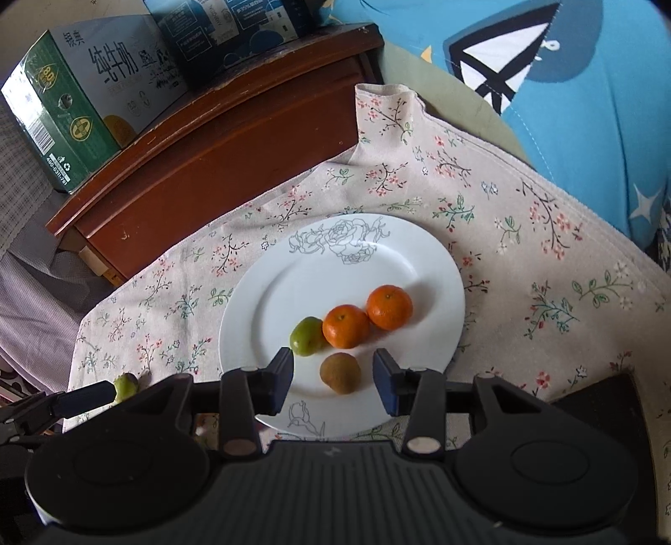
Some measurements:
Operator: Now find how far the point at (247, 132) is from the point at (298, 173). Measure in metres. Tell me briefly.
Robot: Around 0.086 m, point to point.
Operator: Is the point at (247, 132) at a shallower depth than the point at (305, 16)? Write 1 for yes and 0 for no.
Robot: 1
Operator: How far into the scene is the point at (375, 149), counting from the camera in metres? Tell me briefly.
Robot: The point at (375, 149) sits about 0.349 m away.
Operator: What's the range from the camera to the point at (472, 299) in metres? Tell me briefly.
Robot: It's 0.216 m away.
